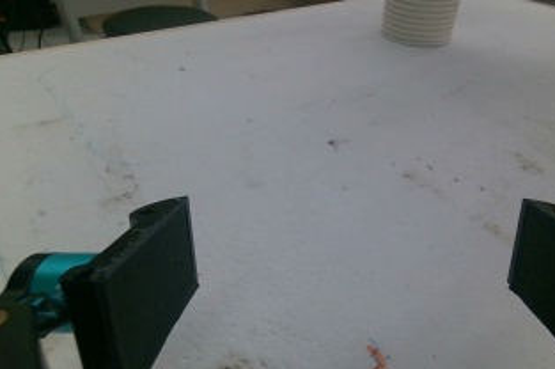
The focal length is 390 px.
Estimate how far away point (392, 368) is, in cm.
13.0
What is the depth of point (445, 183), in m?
0.21
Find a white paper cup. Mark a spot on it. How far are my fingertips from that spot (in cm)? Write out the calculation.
Where the fingertips would meet: at (350, 238), depth ≈ 11.4 cm
White paper cup: at (417, 20), depth ≈ 36.2 cm
Ahead = object depth - fingertip depth = 36.2 - 11.4 = 24.8 cm
Right of the fingertips ≈ 8.5 cm
Down from the fingertips ≈ -19.0 cm
Total distance = √(ahead² + right² + down²) = √(24.8² + 8.5² + (-19.0)²) = 32.4 cm
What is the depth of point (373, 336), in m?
0.14
